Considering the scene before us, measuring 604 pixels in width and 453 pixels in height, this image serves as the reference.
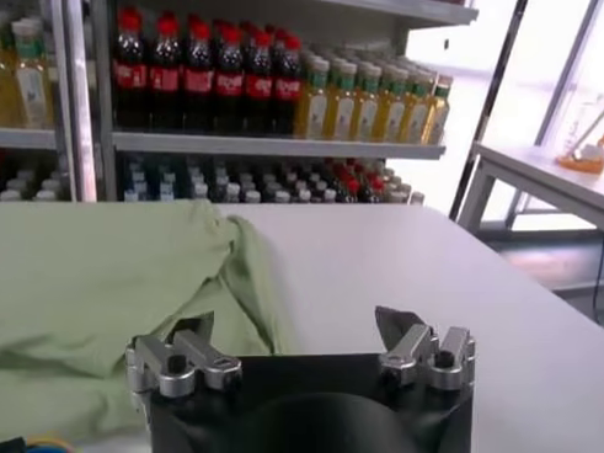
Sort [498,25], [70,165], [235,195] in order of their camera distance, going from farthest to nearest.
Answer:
[498,25] → [235,195] → [70,165]

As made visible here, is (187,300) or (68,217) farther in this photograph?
(68,217)

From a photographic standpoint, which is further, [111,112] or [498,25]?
[498,25]

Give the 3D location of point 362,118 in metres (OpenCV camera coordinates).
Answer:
(0.156, -0.281, 1.058)

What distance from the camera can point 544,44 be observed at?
75.15 inches

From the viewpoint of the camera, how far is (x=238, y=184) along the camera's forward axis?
1131 mm

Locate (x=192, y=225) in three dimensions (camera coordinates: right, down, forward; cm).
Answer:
(-11.0, -0.1, 39.8)

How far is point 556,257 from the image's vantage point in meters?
2.325

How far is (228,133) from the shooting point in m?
0.970

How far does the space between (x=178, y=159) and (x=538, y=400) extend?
3.507ft

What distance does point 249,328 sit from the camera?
0.286 meters

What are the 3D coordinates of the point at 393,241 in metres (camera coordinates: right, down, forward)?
(0.099, 0.017, 0.445)

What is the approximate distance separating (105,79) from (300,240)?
25.25 inches

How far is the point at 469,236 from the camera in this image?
19.12 inches

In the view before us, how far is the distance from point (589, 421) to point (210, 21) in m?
1.188

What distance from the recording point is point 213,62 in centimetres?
91.6

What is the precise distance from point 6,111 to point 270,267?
2.554 feet

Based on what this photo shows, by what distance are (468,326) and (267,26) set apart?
3.438ft

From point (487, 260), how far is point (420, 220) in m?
0.098

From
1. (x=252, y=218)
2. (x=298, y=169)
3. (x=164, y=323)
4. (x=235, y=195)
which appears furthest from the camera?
(x=298, y=169)

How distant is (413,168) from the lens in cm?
184.2

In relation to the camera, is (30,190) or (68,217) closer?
(68,217)

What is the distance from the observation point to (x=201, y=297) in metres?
0.308
